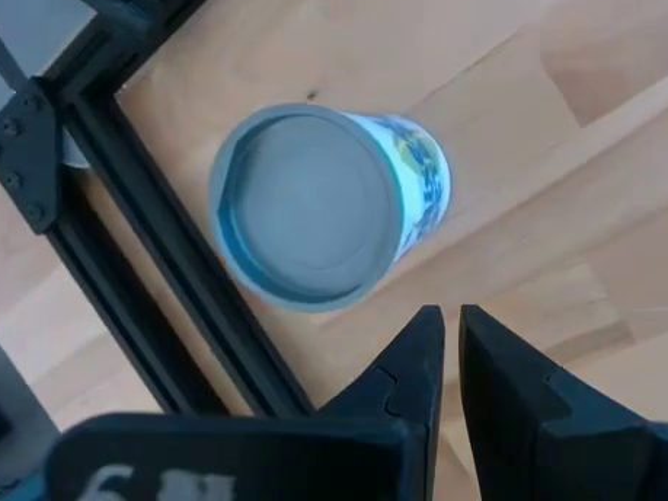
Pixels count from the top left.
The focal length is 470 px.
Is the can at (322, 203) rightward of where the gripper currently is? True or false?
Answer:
False.
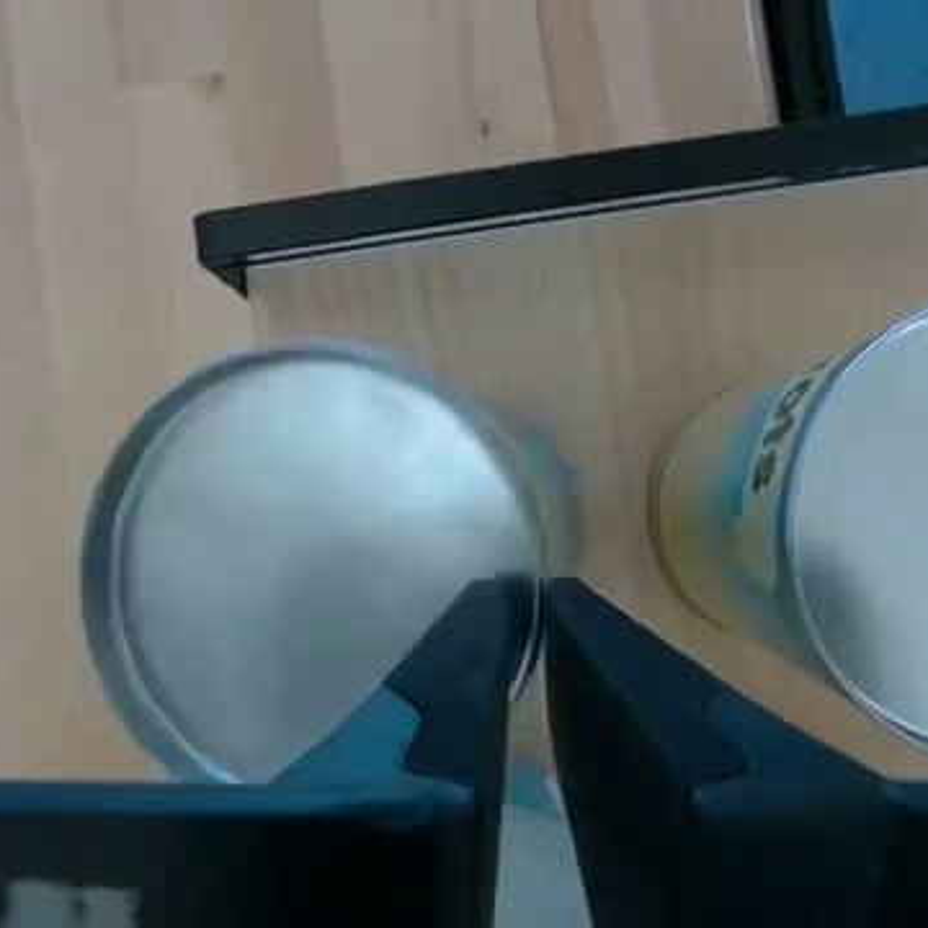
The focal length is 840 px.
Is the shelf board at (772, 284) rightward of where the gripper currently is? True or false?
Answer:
True.
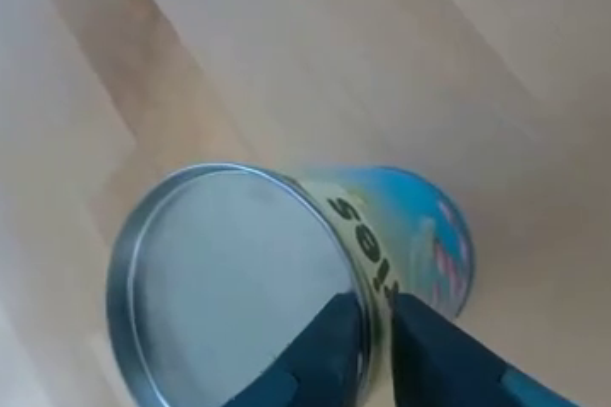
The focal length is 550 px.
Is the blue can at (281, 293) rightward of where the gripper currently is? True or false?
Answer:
False.
